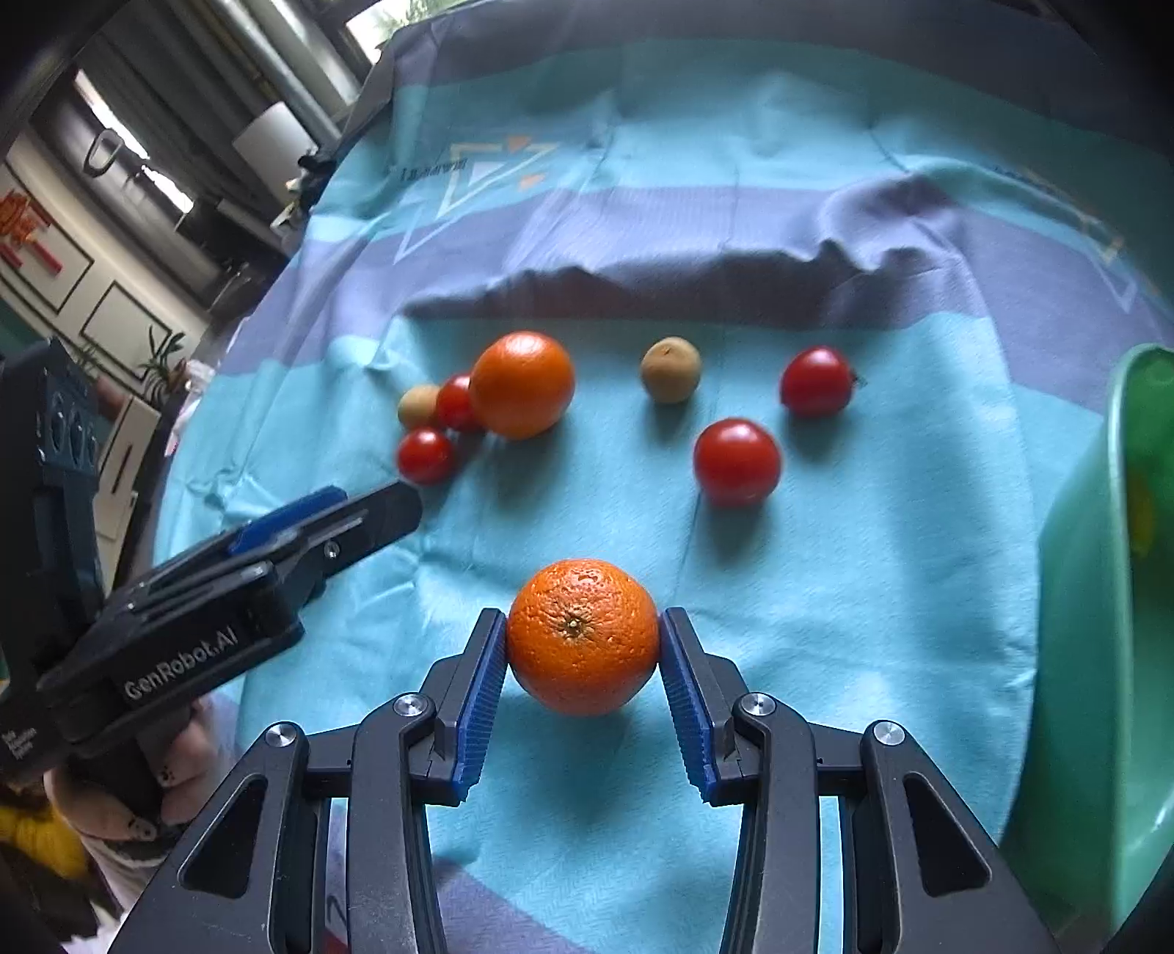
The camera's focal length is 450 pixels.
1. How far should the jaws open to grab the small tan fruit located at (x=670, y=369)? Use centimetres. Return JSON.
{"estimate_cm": 2.5}
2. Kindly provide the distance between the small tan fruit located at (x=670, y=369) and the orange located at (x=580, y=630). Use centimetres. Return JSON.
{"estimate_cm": 11.1}
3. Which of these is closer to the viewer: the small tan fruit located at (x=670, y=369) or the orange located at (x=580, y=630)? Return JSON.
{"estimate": "orange"}
